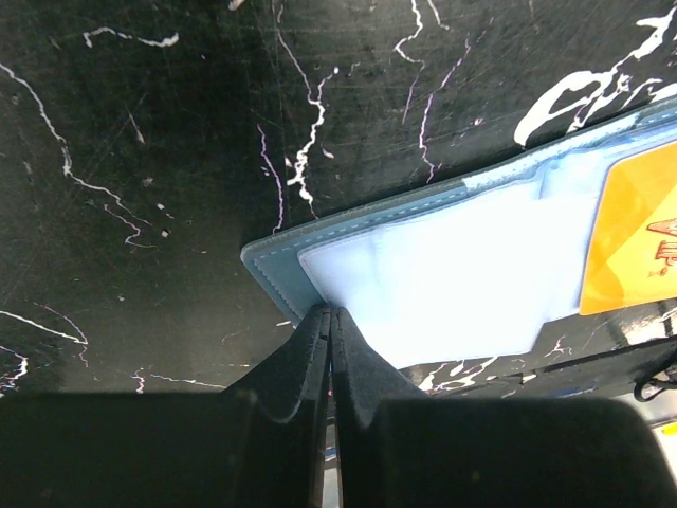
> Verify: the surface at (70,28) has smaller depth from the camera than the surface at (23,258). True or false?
true
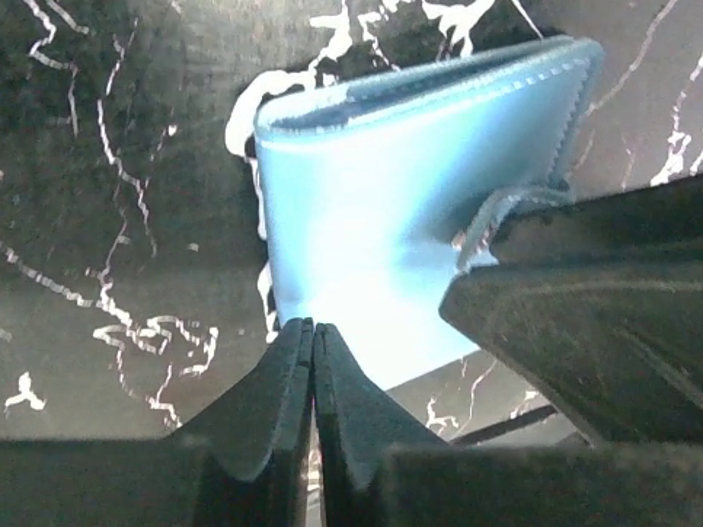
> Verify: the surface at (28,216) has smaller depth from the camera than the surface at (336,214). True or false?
true
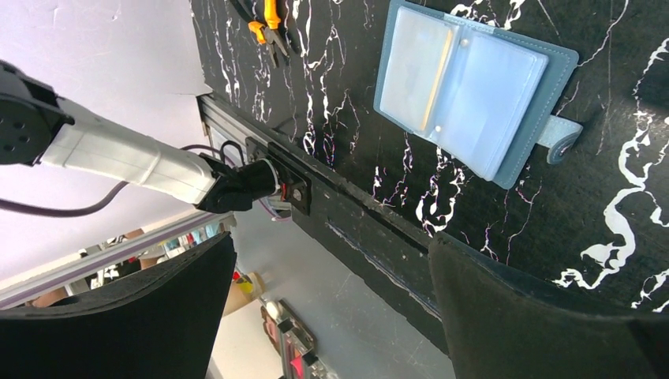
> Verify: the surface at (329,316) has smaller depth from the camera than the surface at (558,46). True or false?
false
